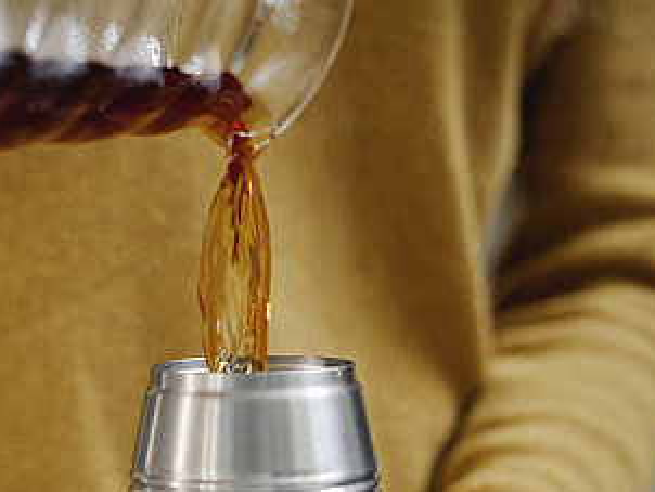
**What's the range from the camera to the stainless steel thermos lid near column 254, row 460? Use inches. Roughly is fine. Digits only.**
23

